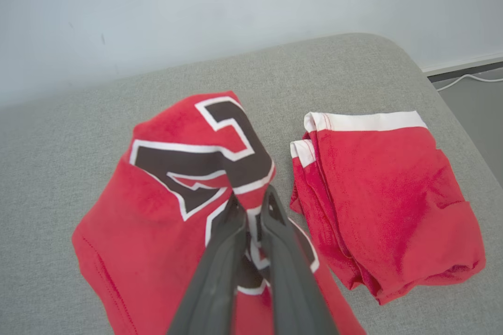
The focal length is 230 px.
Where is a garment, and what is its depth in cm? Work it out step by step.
Pixel: (378, 199)
Edges: (336, 114), (418, 284)
Size in the image = sqrt((418 - 336)**2 + (284 - 114)**2) = 189 px
Actual size ~ 14.9 cm
Distance = focal length * actual size / size in the image = 230 * 14.9 / 189 = 18.1 cm
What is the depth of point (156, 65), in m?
0.453
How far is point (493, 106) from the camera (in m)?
0.692
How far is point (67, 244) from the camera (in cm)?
22.1
